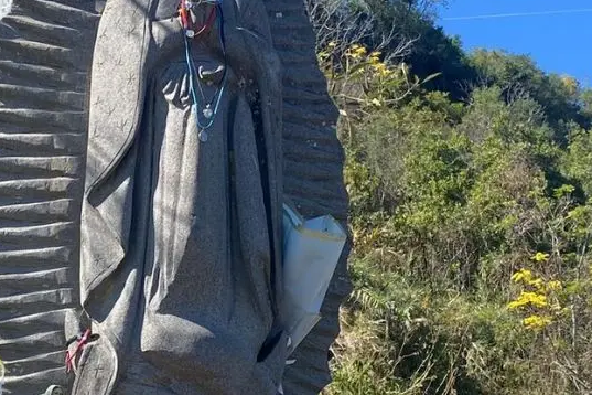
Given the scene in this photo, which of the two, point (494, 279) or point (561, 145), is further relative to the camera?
point (561, 145)

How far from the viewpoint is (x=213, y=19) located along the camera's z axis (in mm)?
4341

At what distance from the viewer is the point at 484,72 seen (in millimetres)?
34193

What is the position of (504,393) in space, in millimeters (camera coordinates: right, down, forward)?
(2166, 2041, 12780)

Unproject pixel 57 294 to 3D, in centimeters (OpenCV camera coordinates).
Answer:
(-82, 33, 415)

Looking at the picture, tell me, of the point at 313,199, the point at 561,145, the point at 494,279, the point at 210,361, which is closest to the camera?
the point at 210,361

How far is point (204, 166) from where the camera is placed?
4.06m

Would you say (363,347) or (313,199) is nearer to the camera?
(313,199)

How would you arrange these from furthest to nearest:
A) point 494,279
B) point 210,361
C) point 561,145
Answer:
point 561,145, point 494,279, point 210,361

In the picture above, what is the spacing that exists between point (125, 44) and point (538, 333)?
9.27m

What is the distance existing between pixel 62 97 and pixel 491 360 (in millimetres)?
9440

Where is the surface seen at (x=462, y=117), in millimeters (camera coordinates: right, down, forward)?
(3500, -1686, 25880)

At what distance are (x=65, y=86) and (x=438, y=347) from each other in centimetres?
928

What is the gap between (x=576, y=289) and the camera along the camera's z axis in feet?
41.5

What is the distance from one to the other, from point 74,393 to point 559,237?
12.9 meters

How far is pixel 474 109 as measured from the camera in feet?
85.0

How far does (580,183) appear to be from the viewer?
22.6 m

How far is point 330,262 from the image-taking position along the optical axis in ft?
13.6

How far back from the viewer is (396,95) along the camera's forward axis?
21707mm

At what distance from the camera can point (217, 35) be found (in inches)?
172

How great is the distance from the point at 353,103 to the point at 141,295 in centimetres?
1547

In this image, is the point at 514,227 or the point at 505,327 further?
the point at 514,227

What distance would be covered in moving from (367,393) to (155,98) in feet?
28.3
